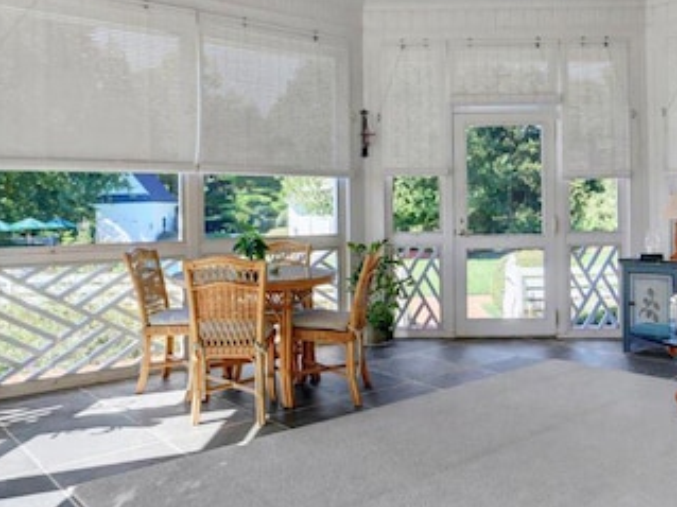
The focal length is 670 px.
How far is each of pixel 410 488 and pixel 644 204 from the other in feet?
13.4

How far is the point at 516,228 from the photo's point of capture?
235 inches

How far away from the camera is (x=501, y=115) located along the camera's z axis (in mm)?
5931

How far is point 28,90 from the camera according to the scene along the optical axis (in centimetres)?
426

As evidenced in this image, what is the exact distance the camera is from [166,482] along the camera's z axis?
2.98m

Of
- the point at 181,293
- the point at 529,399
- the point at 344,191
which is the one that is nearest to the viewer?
the point at 529,399

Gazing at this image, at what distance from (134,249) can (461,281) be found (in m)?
2.82

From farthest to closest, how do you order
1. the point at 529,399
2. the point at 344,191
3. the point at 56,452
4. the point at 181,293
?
the point at 344,191 > the point at 181,293 > the point at 529,399 > the point at 56,452

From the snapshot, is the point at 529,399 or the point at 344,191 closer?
the point at 529,399

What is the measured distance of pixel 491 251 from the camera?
597 centimetres

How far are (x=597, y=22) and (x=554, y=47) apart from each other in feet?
1.49

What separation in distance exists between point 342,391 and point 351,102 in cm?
266

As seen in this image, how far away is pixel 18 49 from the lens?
4220mm

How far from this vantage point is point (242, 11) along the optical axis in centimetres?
521

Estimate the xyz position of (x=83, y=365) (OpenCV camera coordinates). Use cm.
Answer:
(-173, 76, 468)

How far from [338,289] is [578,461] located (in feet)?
10.4

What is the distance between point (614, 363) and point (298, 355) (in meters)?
2.39

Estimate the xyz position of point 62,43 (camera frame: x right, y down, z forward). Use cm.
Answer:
(-180, -138, 437)

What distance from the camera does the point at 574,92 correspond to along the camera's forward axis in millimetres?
5787

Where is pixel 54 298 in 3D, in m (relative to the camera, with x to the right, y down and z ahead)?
(-1.87, 0.29, 4.53)

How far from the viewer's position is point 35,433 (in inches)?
145

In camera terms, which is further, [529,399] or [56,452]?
[529,399]

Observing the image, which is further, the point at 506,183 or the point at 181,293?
the point at 506,183
